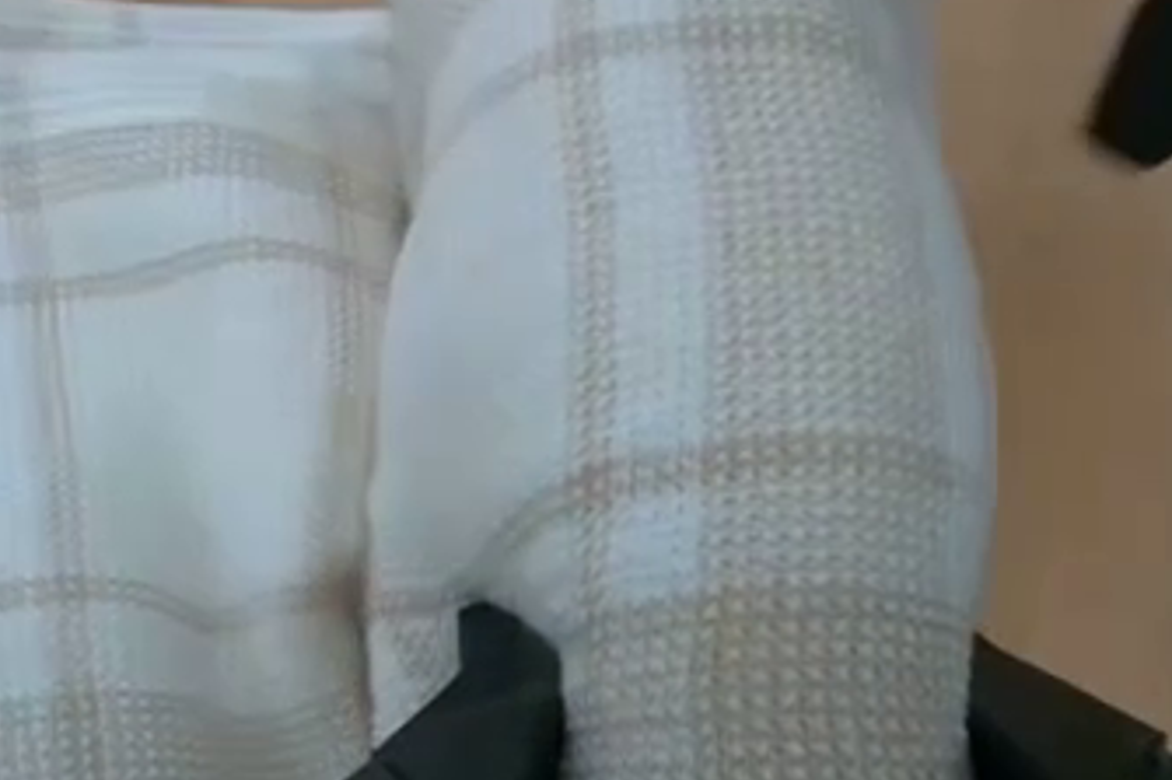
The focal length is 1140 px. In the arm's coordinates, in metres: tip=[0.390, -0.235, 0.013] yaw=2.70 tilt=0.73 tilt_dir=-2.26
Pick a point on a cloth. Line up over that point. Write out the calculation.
Cloth: pixel (33, 445)
Where the gripper would land: (719, 677)
Offset right in the picture ≈ -0.074 m
Offset up in the picture ≈ 0.031 m
Picture right, in the arm's axes = (cos(yaw), sin(yaw)) = (cos(2.70), sin(2.70)) = (-0.904, 0.427)
Picture up, in the arm's axes = (-sin(yaw), cos(yaw)) = (-0.427, -0.904)
Move = offset right × picture right + offset up × picture up = -0.074 × (-0.904, 0.427) + 0.031 × (-0.427, -0.904) = (0.054, -0.060) m
Target = tip + move = (0.390, -0.235) + (0.054, -0.060) = (0.444, -0.295) m
Distance to move = √(0.054² + (-0.060)²) = 0.081 m
Already lined up (within 0.02 m)? 0.081 ≥ 0.02, so no
